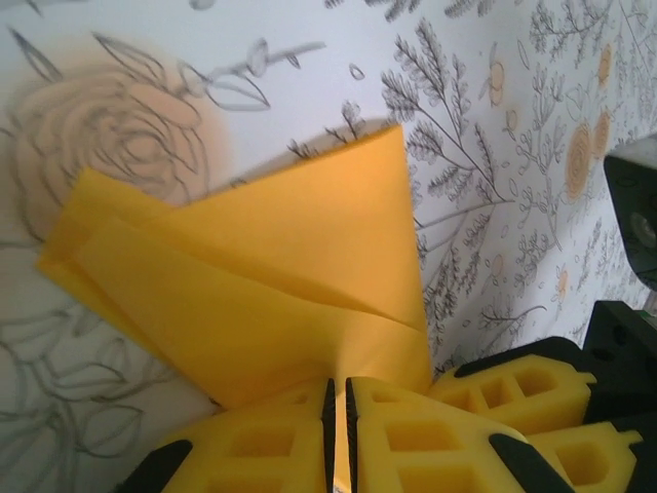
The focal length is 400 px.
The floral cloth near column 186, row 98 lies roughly 7.0 centimeters from the fingertips.
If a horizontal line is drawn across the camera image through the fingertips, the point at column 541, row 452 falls below it.
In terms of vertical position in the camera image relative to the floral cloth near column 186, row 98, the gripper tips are further down.
